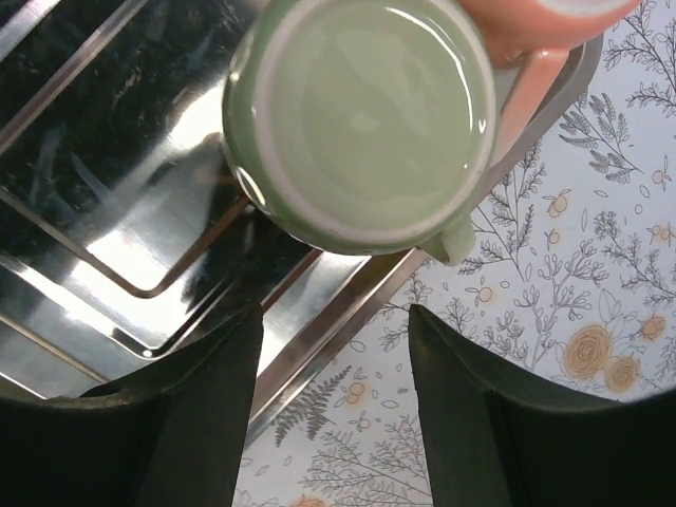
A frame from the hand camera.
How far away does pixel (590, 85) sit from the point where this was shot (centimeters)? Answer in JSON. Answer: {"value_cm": 23.1}
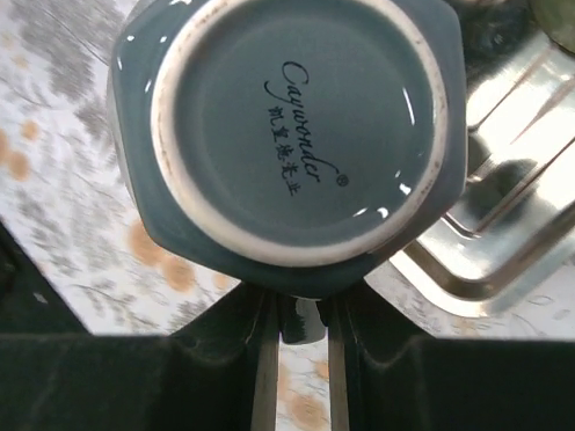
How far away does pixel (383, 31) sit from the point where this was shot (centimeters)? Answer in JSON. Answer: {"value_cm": 6.8}
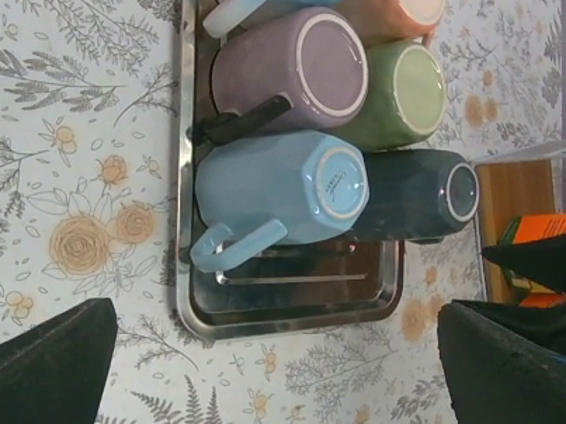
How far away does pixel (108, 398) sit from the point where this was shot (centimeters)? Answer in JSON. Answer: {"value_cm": 36.5}
